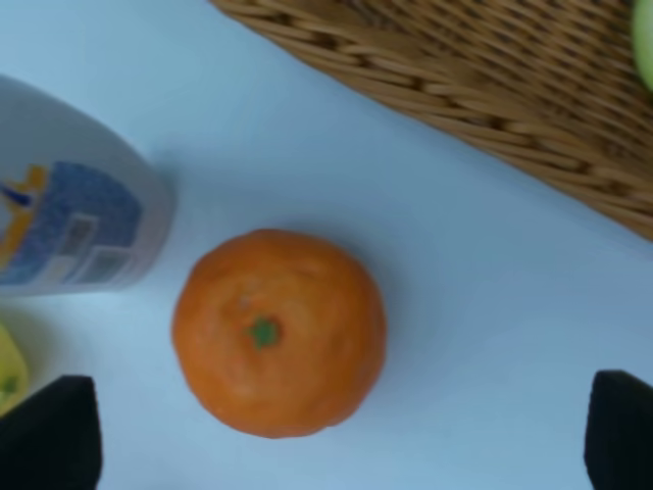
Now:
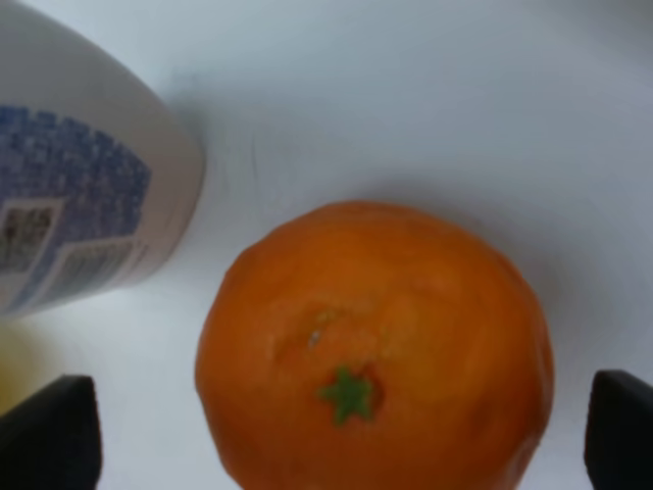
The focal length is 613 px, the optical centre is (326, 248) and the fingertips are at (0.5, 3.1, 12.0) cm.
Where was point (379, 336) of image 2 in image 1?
[280, 299]
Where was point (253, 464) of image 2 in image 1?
[206, 377]
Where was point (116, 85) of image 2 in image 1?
[126, 156]
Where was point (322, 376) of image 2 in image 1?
[248, 322]
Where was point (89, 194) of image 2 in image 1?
[110, 217]
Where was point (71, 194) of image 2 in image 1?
[102, 215]
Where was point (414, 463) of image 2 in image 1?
[300, 370]
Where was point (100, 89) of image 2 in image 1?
[119, 158]
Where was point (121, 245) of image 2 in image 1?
[124, 253]
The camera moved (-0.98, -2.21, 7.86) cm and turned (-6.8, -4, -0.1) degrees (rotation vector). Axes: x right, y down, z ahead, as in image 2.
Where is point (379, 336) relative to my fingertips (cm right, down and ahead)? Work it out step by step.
Same point in image 1: (280, 299)
Lens distortion: small
Corrected for the turn = (280, 299) rotated by (6.8, 4, 0.1) degrees = (323, 226)
Shift in y = 226 - 336 = -110 px
Pixels from centre = 226 - 248 = -22 px
Depth = (focal length · move down - pixels from centre · move ahead) / shift = (613 · (-2.21) - (-22) · 7.86) / (-110) = (-1354.73 - (-172.92)) / (-110) = -1181.81 / (-110) = 10.7 cm
Right of the camera = (x - centre x) · depth / focal length = (379 - 326) · 10.7 / 613 = 0.9 cm
Down from the camera = (y - centre y) · depth / focal length = (336 - 248) · 10.7 / 613 = 1.5 cm
From the fingertips = (right, down, depth) - fingertips = (0.9, 1.5, 10.7) - (0.5, 3.1, 12.0) = (0.4, -1.6, -1.3) cm
Is that point where the fingertips would close? no
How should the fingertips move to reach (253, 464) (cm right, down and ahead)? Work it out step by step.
Same point in image 1: (206, 377)
Lens distortion: small
Corrected for the turn = (206, 377) rotated by (6.8, 4, 0.1) degrees = (251, 301)
Shift in y = 301 - 464 = -163 px
Pixels from centre = 301 - 248 = 53 px
Depth = (focal length · move down - pixels from centre · move ahead) / shift = (613 · (-2.21) - 53 · 7.86) / (-163) = (-1354.73 - 416.58) / (-163) = -1771.31 / (-163) = 10.9 cm
Right of the camera = (x - centre x) · depth / focal length = (253 - 326) · 10.9 / 613 = -1.3 cm
Down from the camera = (y - centre y) · depth / focal length = (464 - 248) · 10.9 / 613 = 3.8 cm
From the fingertips = (right, down, depth) - fingertips = (-1.3, 3.8, 10.9) - (0.5, 3.1, 12.0) = (-1.8, 0.7, -1.1) cm
Is that point where the fingertips would close? yes
